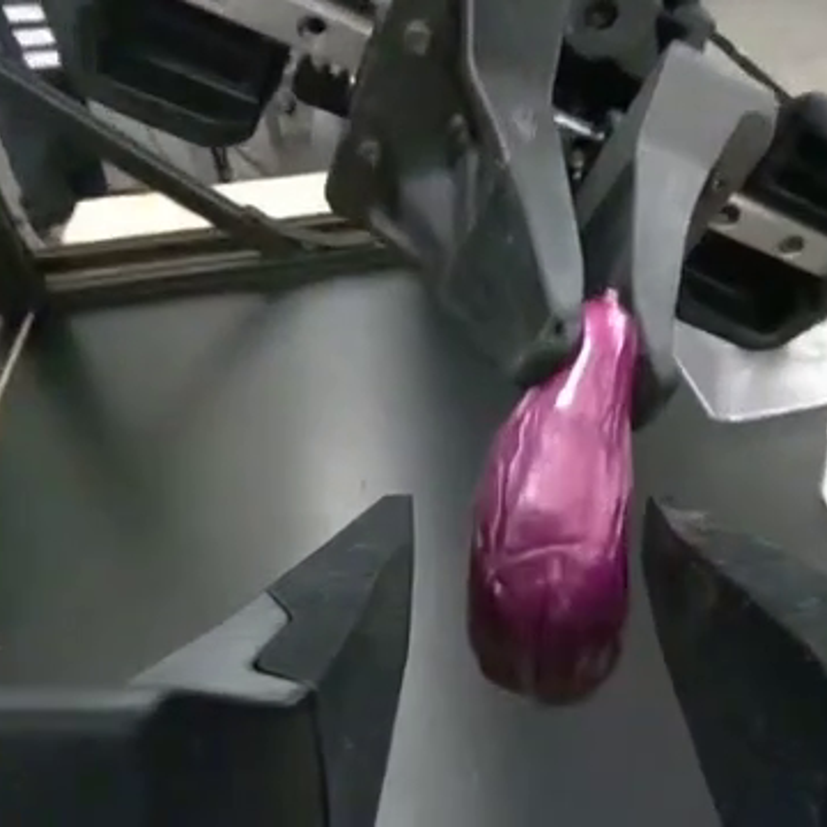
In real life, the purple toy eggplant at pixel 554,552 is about 4.3cm long.
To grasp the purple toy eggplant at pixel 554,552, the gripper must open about 2.0cm.
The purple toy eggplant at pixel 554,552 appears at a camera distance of 9.2cm.
